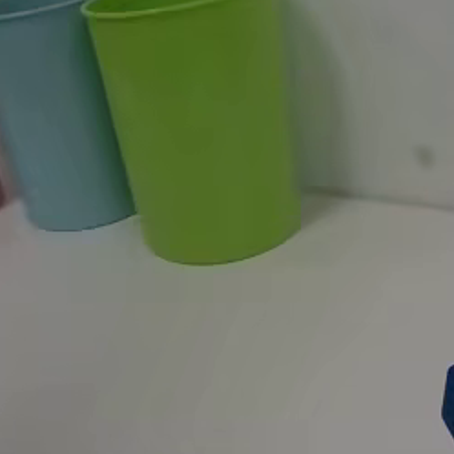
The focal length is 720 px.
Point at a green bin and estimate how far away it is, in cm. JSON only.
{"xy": [197, 95], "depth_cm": 52.1}
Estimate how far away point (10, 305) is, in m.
0.591
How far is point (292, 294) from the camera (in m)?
0.531
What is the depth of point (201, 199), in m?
0.563
